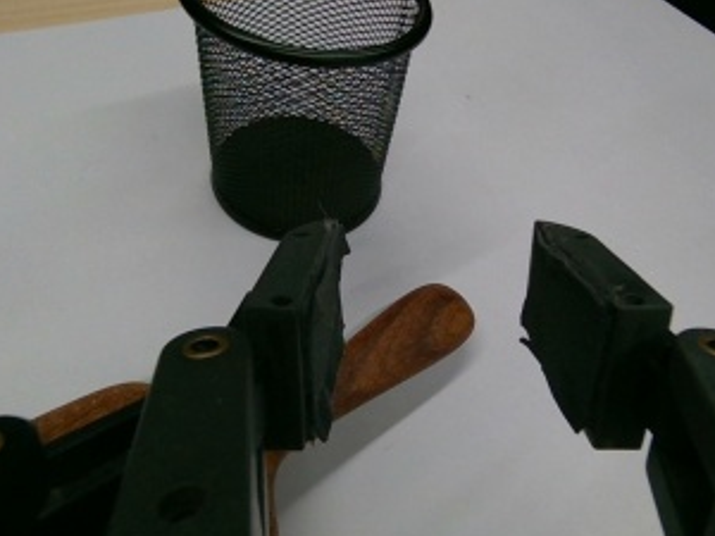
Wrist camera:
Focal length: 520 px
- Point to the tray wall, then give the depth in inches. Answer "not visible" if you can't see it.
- not visible
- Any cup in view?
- Yes.
